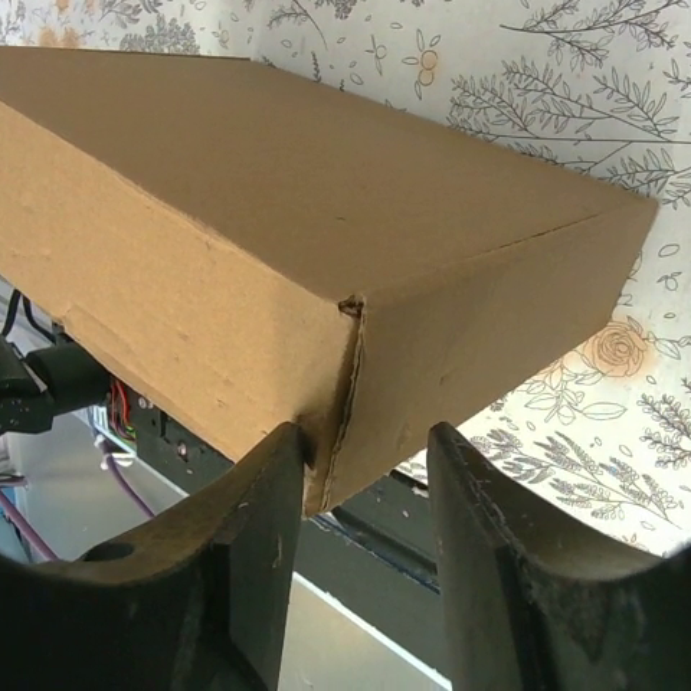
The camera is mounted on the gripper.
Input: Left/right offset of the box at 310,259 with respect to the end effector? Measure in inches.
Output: From here, 0.5 inches to the left.
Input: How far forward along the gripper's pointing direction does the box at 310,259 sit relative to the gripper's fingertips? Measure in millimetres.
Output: The box at 310,259: 27 millimetres.
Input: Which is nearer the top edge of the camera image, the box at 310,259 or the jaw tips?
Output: The box at 310,259 is closer to the top edge than the jaw tips.
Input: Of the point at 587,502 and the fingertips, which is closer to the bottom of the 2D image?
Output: The point at 587,502 is closer to the bottom edge than the fingertips.
